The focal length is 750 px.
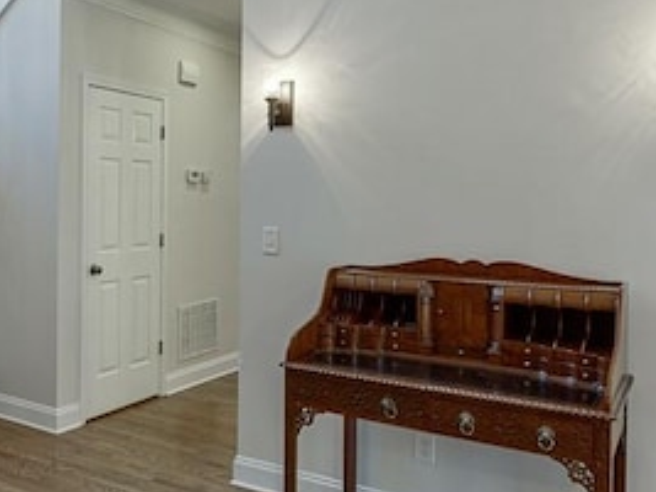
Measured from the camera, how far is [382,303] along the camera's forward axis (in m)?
3.28

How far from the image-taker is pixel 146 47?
16.0 ft

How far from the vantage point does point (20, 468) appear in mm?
3675

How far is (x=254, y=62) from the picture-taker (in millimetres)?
3596

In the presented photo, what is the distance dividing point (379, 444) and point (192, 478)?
3.23 ft

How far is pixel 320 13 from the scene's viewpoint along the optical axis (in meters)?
3.45

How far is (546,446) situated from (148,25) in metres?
3.59

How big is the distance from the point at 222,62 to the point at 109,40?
4.62 feet

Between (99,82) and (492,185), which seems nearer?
(492,185)

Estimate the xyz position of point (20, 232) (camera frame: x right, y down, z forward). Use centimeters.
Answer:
(-186, -7, 429)

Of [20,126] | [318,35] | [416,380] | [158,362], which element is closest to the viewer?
[416,380]

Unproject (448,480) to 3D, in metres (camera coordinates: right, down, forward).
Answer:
(0.45, 0.96, 3.37)

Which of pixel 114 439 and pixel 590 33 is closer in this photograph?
pixel 590 33

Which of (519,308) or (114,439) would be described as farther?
(114,439)

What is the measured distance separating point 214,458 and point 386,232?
1634mm

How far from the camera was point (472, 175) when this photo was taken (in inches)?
128

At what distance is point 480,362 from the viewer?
9.96ft

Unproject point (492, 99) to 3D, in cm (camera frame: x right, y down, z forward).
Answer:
(62, -59, 320)

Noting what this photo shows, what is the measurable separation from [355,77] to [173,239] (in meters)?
2.36

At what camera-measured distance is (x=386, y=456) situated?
137 inches

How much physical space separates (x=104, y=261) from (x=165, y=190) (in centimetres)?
81

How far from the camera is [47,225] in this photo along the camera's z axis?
13.7 feet

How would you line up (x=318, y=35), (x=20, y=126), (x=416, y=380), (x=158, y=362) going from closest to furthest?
(x=416, y=380) → (x=318, y=35) → (x=20, y=126) → (x=158, y=362)
